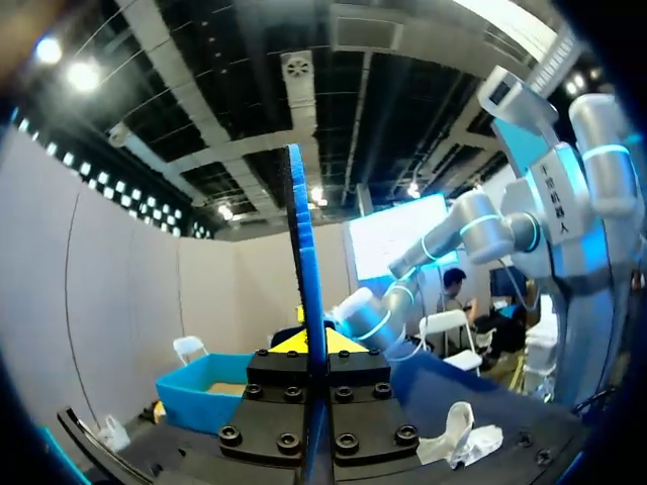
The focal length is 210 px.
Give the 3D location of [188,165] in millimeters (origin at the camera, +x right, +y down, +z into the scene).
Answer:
(-3360, -2080, 4356)

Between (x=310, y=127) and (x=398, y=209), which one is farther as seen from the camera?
(x=310, y=127)

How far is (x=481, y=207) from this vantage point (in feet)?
1.32

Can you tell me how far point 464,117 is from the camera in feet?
10.97

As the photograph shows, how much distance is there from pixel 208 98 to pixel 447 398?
461.3cm

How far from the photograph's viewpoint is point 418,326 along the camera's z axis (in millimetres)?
2059

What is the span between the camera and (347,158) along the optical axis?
5397 millimetres

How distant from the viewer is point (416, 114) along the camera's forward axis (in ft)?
12.31

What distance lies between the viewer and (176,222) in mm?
5325

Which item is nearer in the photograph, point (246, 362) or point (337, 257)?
point (246, 362)

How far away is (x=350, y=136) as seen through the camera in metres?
4.65

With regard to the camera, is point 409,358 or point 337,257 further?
point 337,257

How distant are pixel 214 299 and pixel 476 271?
3302mm

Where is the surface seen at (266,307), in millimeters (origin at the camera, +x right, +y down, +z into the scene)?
(-699, 763, 2574)

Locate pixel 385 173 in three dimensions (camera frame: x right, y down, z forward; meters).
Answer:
(1.911, -2.214, 5.914)

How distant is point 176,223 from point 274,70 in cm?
499.5

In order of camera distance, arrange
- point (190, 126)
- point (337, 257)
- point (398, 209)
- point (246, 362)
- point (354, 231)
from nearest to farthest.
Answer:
point (246, 362)
point (398, 209)
point (354, 231)
point (337, 257)
point (190, 126)

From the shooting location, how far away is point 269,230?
6.76 m

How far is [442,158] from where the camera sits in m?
4.96

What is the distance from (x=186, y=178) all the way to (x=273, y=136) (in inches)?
113.58

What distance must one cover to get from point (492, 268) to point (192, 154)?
6127mm

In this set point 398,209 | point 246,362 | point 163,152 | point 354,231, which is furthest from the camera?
point 163,152

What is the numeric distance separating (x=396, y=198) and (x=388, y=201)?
11.58 inches
